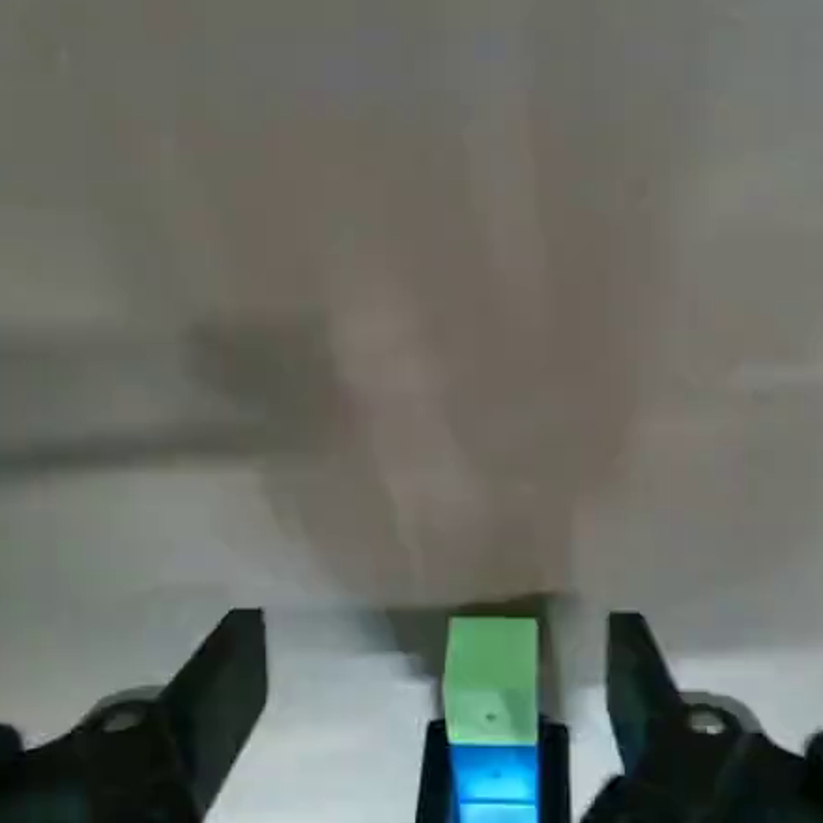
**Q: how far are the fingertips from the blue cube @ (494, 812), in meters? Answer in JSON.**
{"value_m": 0.040}

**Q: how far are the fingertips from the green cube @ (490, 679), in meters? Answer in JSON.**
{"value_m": 0.016}

